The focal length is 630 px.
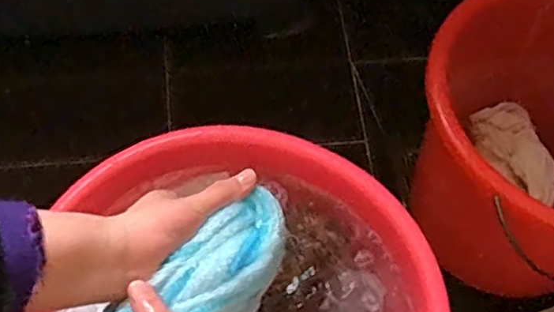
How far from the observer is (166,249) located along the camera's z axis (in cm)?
42.2

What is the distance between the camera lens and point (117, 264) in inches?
15.73

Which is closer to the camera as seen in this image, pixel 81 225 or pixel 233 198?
pixel 81 225

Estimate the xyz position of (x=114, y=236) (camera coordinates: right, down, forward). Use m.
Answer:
(-0.104, 0.052, 0.400)

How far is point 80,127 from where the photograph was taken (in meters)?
1.11

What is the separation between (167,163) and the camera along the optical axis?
0.59 meters

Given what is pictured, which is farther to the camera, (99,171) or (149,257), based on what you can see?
(99,171)

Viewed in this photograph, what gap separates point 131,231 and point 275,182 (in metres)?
0.23

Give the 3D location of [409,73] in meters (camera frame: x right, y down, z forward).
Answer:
(0.224, -0.136, 1.063)

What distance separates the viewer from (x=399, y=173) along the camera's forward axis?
3.568 ft

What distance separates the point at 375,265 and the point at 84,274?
0.29 metres

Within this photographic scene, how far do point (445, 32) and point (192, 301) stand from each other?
44.7 centimetres

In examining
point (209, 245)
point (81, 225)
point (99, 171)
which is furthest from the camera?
point (99, 171)

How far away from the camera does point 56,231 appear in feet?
1.24

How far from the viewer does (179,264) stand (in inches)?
16.60

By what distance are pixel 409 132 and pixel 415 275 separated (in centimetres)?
55.9

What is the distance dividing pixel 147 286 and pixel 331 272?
222 mm

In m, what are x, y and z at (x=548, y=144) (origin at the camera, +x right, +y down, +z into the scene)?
(0.395, -0.017, 0.908)

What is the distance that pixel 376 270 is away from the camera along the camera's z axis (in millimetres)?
584

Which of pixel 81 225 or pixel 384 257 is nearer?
pixel 81 225

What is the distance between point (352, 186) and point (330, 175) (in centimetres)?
2.3

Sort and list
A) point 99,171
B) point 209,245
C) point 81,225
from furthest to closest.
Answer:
point 99,171 → point 209,245 → point 81,225

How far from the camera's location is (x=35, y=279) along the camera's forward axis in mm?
361
